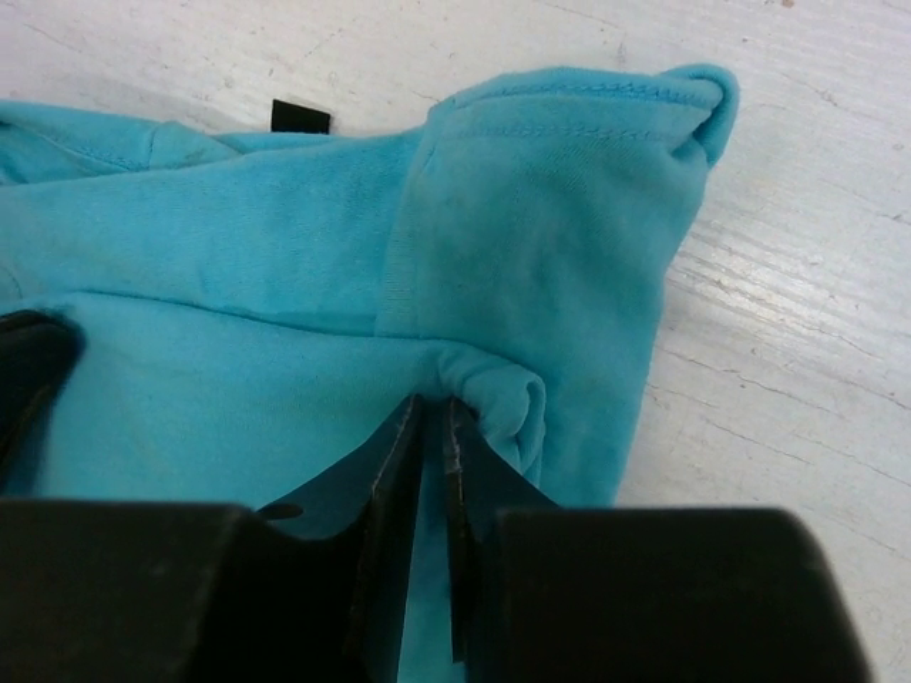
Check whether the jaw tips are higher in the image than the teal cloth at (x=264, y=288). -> no
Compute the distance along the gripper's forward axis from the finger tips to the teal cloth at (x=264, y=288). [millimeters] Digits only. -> 30
